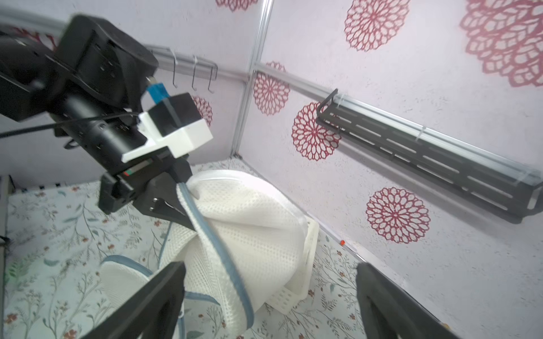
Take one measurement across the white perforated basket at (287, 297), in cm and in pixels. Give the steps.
Actual size ≈ 22.4 cm
Edges: (280, 312), (318, 229)
Size in pixels = √((318 − 280)² + (312 − 229)²) = 91 px
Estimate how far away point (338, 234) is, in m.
0.723
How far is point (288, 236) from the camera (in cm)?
19.3
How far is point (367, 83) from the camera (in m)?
0.587
